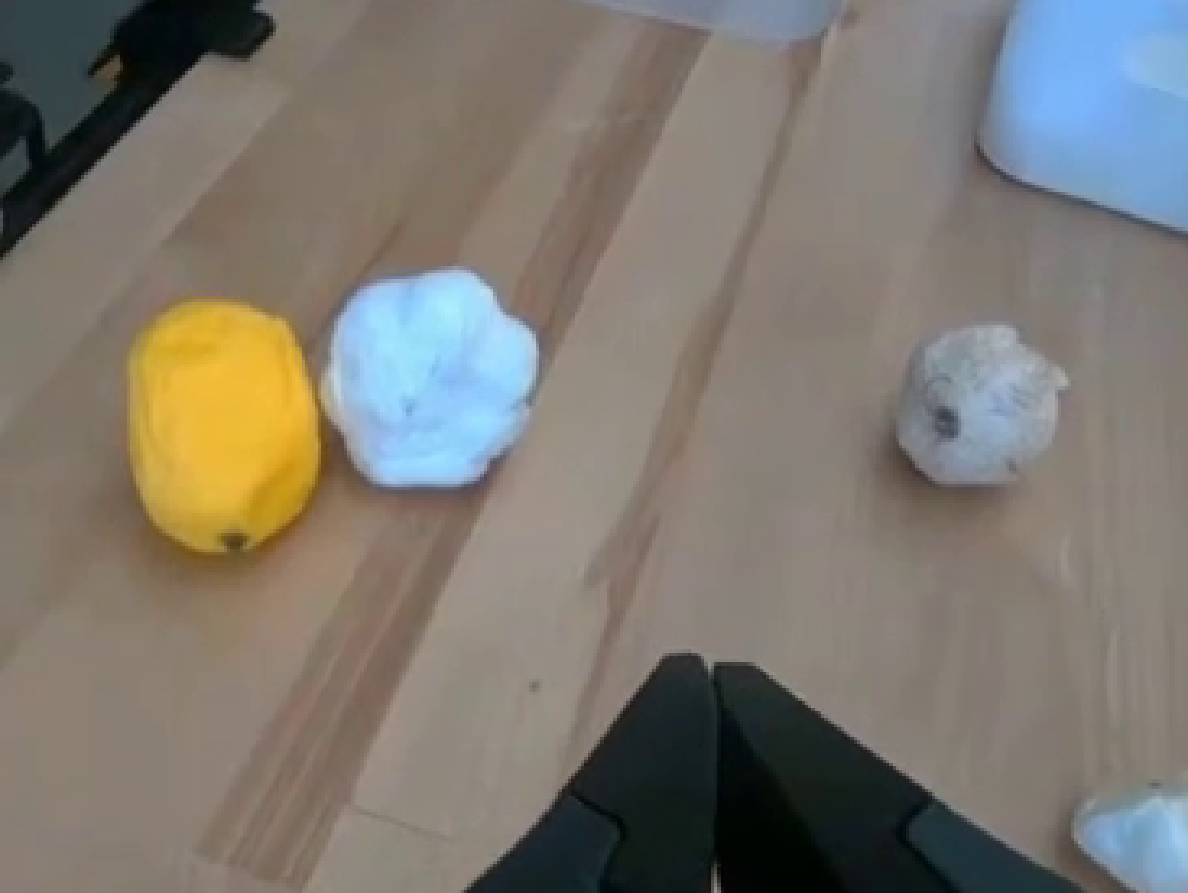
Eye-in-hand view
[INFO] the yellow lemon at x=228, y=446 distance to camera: 25 centimetres.
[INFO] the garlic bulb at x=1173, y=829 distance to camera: 21 centimetres.
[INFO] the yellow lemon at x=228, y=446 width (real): 4 centimetres.
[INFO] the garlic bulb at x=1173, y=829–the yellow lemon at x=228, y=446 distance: 23 centimetres.
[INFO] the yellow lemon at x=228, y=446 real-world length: 6 centimetres.
